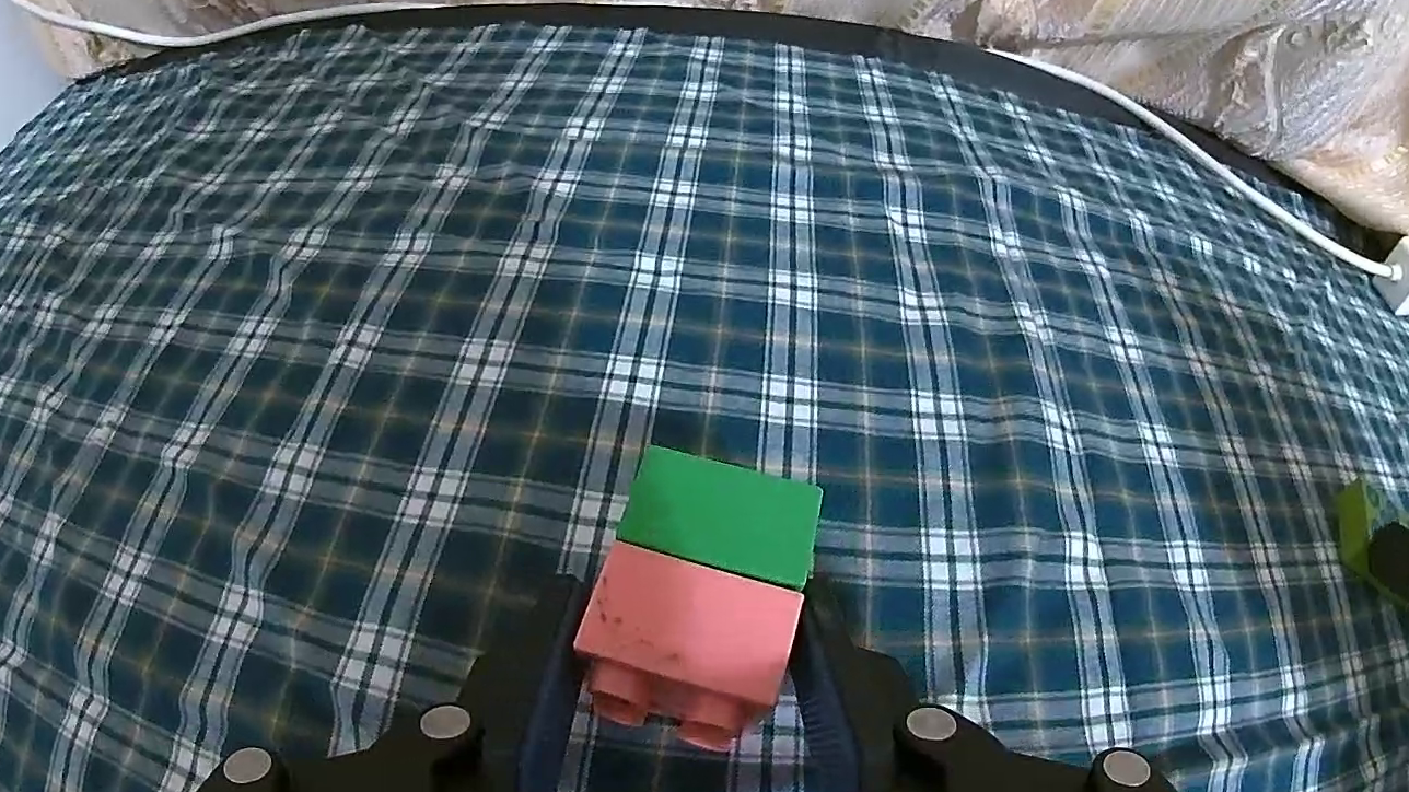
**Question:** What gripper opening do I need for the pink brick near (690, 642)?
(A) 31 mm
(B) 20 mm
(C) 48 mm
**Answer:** (A)

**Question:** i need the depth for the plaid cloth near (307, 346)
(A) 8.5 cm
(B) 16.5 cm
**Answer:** (B)

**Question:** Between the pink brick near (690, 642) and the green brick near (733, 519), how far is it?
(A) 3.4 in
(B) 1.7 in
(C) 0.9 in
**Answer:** (C)

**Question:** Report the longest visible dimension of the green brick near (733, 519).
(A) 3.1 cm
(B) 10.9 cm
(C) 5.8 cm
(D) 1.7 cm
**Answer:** (A)

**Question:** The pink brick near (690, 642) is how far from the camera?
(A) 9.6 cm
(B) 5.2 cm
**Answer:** (A)

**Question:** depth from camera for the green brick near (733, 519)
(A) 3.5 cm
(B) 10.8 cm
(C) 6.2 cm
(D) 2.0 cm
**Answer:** (B)

